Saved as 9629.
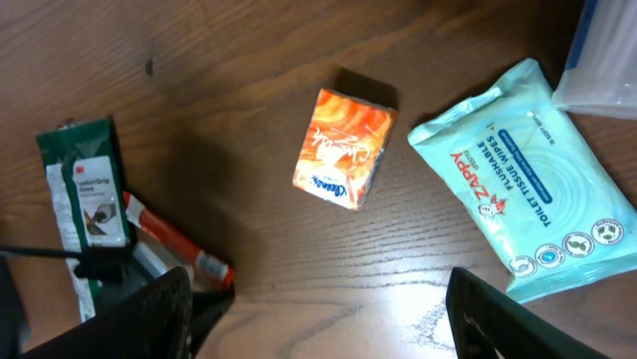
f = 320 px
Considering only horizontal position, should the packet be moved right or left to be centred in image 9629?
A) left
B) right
A)
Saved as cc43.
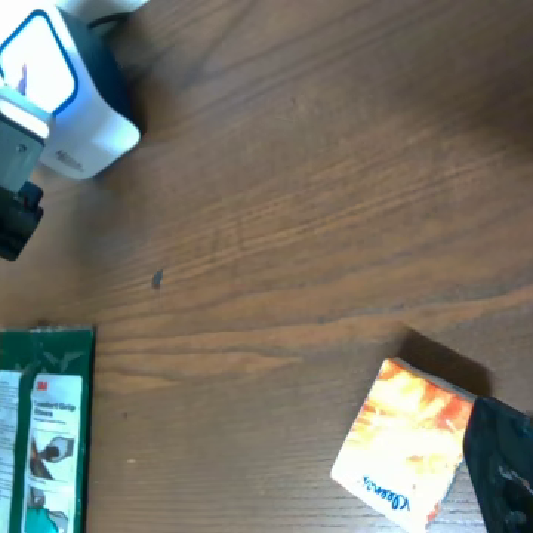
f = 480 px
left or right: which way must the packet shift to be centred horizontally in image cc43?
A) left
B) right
B)
